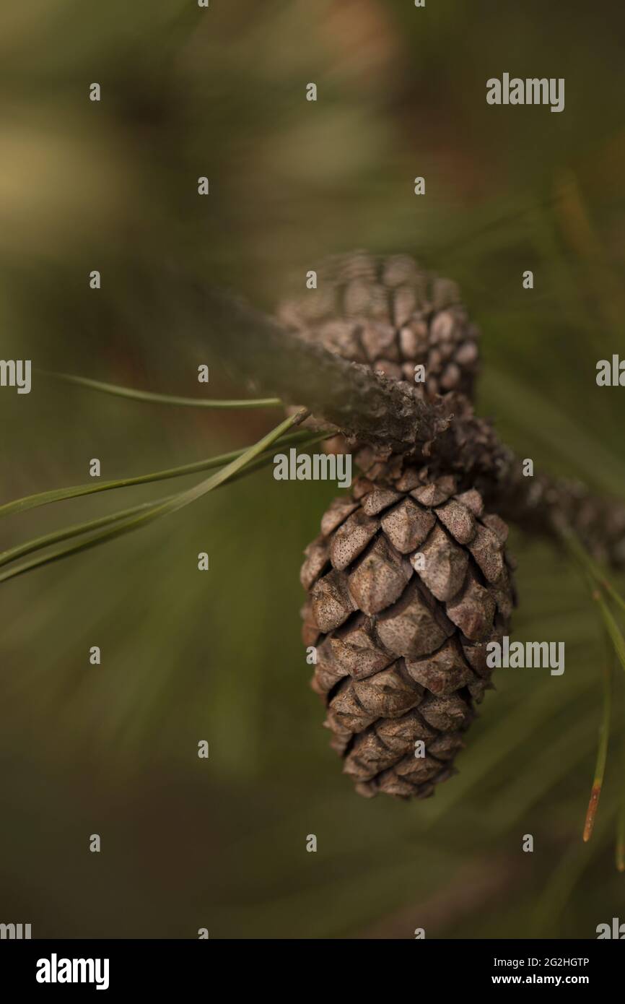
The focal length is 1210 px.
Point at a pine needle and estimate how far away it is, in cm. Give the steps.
Position in the image: (161, 396)
Endpoints: (38, 371), (281, 406)
Span in the image = sqrt((281 - 38)**2 + (406 - 371)**2) = 246 px
Physical span ~ 4.0 cm
Distance from the camera = focal length * physical span / span in the image = 1210 * 4.0 / 246 = 19.7 cm
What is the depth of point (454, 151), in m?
0.261
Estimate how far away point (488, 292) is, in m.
0.262
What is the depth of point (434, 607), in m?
0.191
